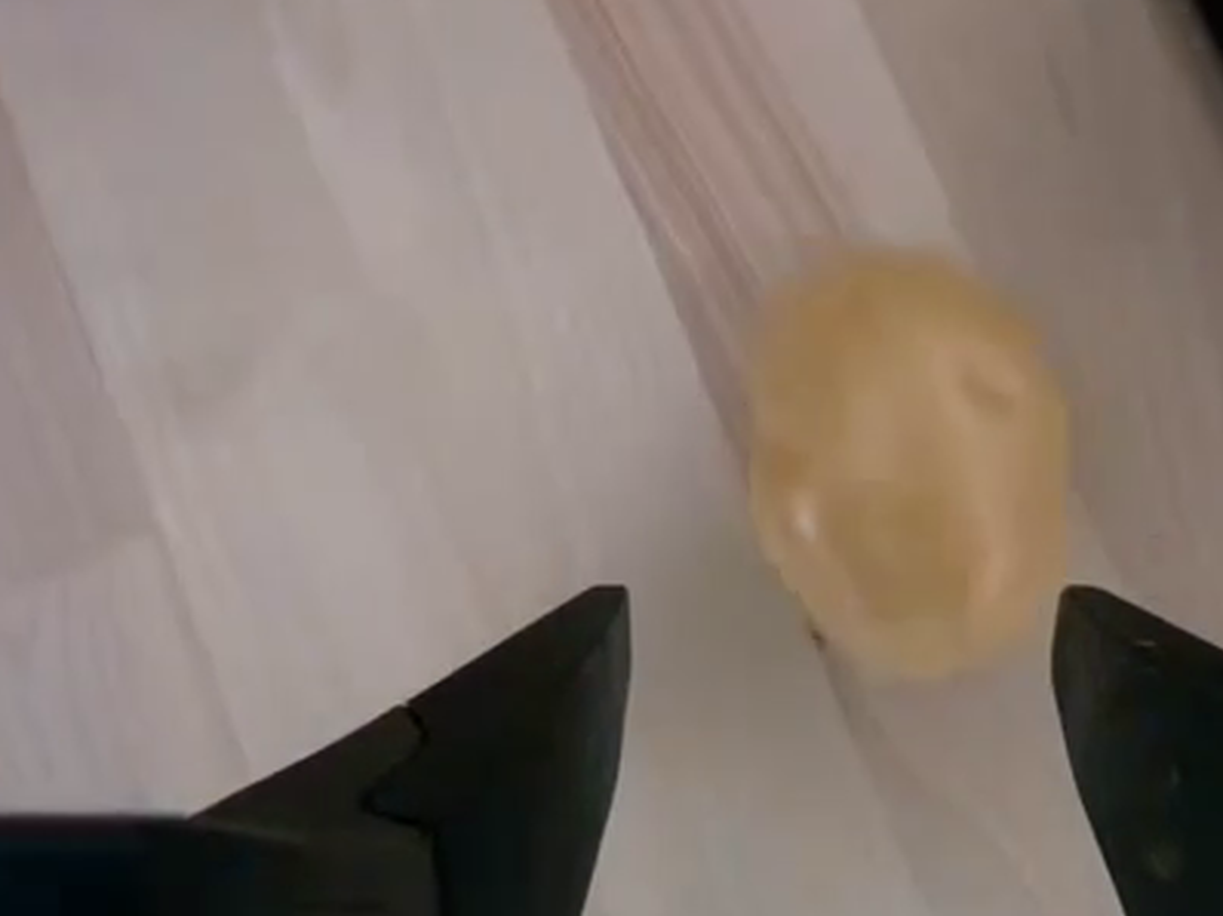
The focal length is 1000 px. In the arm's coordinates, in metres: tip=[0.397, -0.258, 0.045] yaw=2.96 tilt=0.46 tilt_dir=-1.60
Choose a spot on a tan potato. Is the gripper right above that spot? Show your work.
Tan potato: pixel (908, 459)
Where the gripper would land: (846, 627)
Gap right in the image ≈ 0.008 m
Gap up in the image ≈ 0.022 m
Image right, in the arm's axes = (cos(yaw), sin(yaw)) = (cos(2.96), sin(2.96)) = (-0.984, 0.181)
Image up, in the arm's axes = (-sin(yaw), cos(yaw)) = (-0.181, -0.984)
Move = gap right · image right + gap up · image up = 0.008 · (-0.984, 0.181) + 0.022 · (-0.181, -0.984) = (-0.012, -0.020) m
New position = tip + move = (0.397, -0.258) + (-0.012, -0.020) = (0.385, -0.278) m
Length of the move = √((-0.012)² + (-0.020)²) = 0.023 m
Lined up (within 0.02 m)? 0.023 ≥ 0.02, so no
